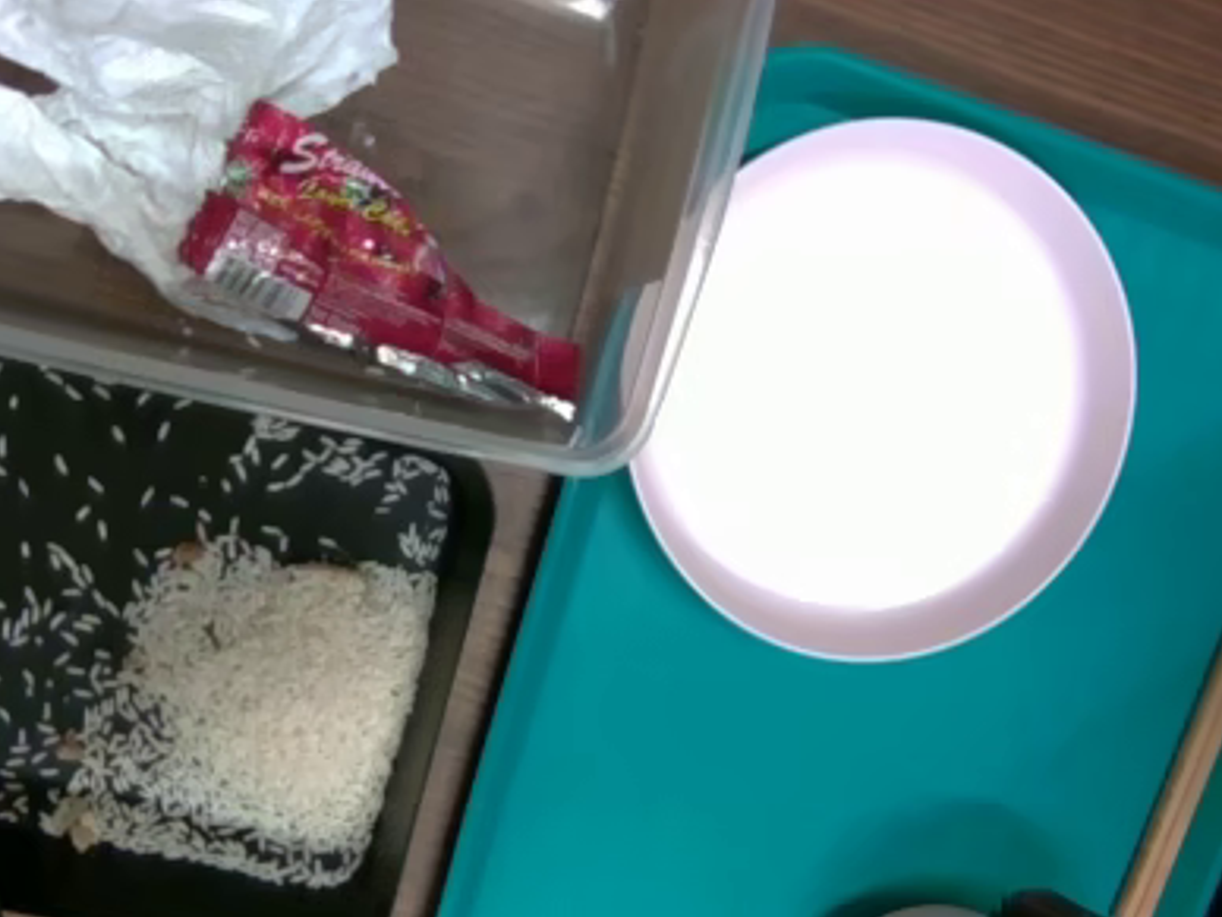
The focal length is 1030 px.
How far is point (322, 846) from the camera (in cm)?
38.1
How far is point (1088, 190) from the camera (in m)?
0.367
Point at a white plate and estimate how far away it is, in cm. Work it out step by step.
Location: (880, 464)
Endpoints: (809, 655), (995, 142)
Size in pixels = √((995 − 809)² + (655 − 142)²) = 546 px
Physical size ≈ 18.6 cm
Distance from the camera = focal length × physical size / size in pixels = 1030 × 18.6 / 546 = 35.1 cm
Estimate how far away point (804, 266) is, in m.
0.359
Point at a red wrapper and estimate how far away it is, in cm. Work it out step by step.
Location: (313, 247)
Endpoints: (221, 190), (579, 361)
Size in pixels = √((579 − 221)² + (361 − 190)²) = 397 px
Physical size ≈ 12.3 cm
Distance from the camera = focal length × physical size / size in pixels = 1030 × 12.3 / 397 = 31.9 cm
